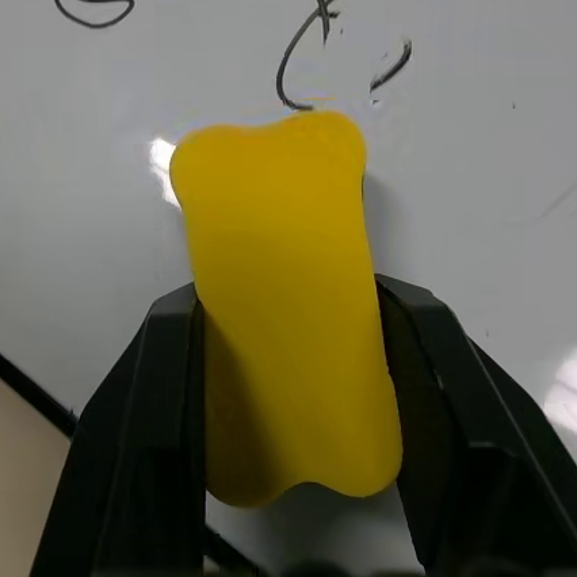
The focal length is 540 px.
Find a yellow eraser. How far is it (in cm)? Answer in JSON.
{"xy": [300, 390], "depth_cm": 8.3}
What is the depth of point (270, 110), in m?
0.129
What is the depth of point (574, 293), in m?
0.102
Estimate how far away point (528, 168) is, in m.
0.111
